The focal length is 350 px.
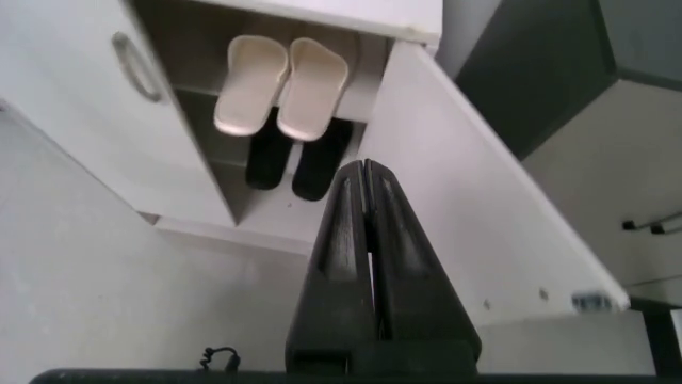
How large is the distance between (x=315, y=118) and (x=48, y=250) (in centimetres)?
100.7

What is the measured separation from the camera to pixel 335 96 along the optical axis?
1.717ft

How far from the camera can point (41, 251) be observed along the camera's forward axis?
3.334ft

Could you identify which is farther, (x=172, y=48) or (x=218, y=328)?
(x=218, y=328)

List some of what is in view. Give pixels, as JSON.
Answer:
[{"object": "white slippers", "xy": [309, 94]}, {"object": "open door", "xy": [468, 213]}]

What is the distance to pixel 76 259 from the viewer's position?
3.338 feet

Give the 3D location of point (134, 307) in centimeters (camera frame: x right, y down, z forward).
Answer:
(-59.4, 34.0, 100.5)

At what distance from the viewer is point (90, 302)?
994 mm

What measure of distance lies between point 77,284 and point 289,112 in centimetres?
93.3

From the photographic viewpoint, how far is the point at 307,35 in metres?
0.557

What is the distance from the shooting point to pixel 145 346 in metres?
0.969

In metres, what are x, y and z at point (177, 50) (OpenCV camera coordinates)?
(-0.266, -0.230, 0.568)

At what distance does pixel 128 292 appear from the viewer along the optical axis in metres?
1.017

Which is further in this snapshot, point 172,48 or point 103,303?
point 103,303

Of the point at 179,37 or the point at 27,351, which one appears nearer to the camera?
the point at 179,37

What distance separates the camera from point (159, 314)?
1.006 metres

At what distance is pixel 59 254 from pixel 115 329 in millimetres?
284

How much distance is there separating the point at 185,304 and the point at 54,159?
0.619m
